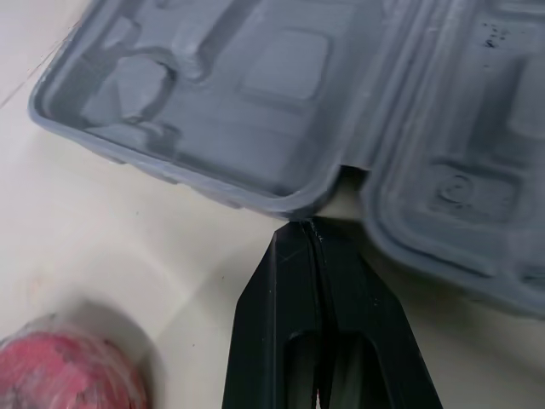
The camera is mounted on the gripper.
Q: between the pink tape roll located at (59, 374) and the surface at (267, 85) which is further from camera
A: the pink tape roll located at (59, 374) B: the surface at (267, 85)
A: B
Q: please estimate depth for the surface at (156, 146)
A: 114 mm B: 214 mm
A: A
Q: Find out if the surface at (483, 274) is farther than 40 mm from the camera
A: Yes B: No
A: A
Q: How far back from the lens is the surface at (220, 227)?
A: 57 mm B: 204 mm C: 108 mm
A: C
